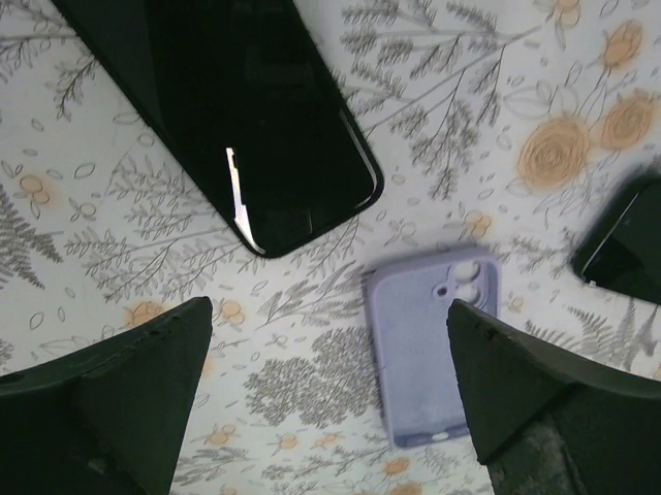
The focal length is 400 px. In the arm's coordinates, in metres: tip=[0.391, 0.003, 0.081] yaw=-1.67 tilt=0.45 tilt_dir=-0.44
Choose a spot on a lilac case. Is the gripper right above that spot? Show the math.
Lilac case: pixel (411, 293)
Going straight down, the gripper lands at: (310, 242)
Gap right in the picture ≈ 0.059 m
Gap up in the picture ≈ -0.040 m
Picture right, in the arm's axes = (cos(yaw), sin(yaw)) = (cos(-1.67), sin(-1.67)) = (-0.099, -0.995)
Picture up, in the arm's axes = (-sin(yaw), cos(yaw)) = (0.995, -0.099)
Move = gap right · picture right + gap up · picture up = 0.059 · (-0.099, -0.995) + (-0.040) · (0.995, -0.099) = (-0.046, -0.055) m
Goal = tip + move = (0.391, 0.003) + (-0.046, -0.055) = (0.345, -0.052) m
Length of the move = √((-0.046)² + (-0.055)²) = 0.072 m
Lined up (within 0.02 m)? 0.072 ≥ 0.02, so no
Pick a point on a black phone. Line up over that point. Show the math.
Black phone: pixel (228, 77)
Going straight down, the gripper lands at: (310, 242)
Gap right in the picture ≈ -0.032 m
Gap up in the picture ≈ 0.074 m
Picture right, in the arm's axes = (cos(yaw), sin(yaw)) = (cos(-1.67), sin(-1.67)) = (-0.099, -0.995)
Picture up, in the arm's axes = (-sin(yaw), cos(yaw)) = (0.995, -0.099)
Move = gap right · picture right + gap up · picture up = -0.032 · (-0.099, -0.995) + 0.074 · (0.995, -0.099) = (0.077, 0.025) m
Goal = tip + move = (0.391, 0.003) + (0.077, 0.025) = (0.468, 0.028) m
Length of the move = √(0.077² + 0.025²) = 0.081 m
Lined up before moving (within 0.02 m)? 0.081 ≥ 0.02, so no
